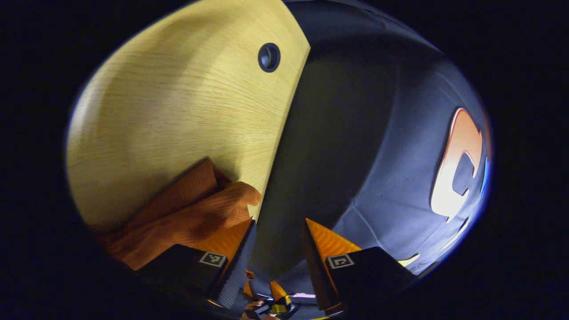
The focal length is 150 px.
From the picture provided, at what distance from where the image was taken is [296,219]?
284 mm

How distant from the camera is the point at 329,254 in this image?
0.248 feet

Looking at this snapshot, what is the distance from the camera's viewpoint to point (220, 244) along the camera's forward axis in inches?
3.20

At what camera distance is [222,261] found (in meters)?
0.057

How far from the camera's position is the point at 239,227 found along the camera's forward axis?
11.5 centimetres

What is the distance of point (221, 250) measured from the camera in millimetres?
75
